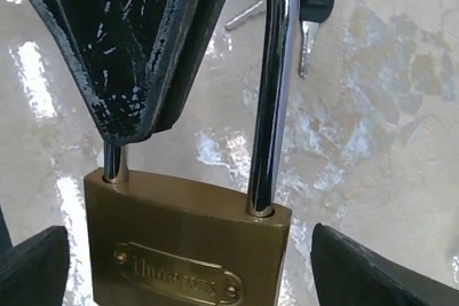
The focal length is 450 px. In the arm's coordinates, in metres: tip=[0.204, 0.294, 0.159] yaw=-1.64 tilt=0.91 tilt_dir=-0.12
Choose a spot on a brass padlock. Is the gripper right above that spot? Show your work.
Brass padlock: pixel (188, 253)
Where the gripper would land: (189, 235)
Gap right in the picture: about -0.002 m
Gap up in the picture: about -0.001 m
Picture right, in the arm's axes = (cos(yaw), sin(yaw)) = (cos(-1.64), sin(-1.64)) = (-0.069, -0.998)
Picture up, in the arm's axes = (-sin(yaw), cos(yaw)) = (0.998, -0.069)
Move = gap right * picture right + gap up * picture up = -0.002 * (-0.069, -0.998) + (-0.001) * (0.998, -0.069) = (-0.001, 0.002) m
Target = tip + move = (0.204, 0.294) + (-0.001, 0.002) = (0.203, 0.296) m
Length of the move = sqrt((-0.001)^2 + 0.002^2) = 0.002 m
Lined up (within 0.02 m)? 0.002 < 0.02, so yes
